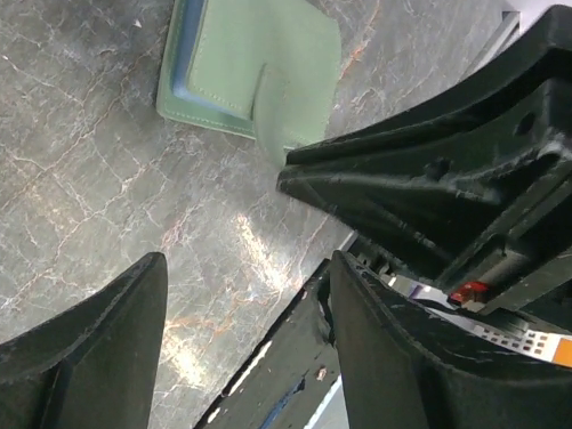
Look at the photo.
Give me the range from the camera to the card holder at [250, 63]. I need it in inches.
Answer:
9.1 in
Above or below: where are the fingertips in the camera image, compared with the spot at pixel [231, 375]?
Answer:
above
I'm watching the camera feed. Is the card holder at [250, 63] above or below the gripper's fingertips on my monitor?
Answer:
above
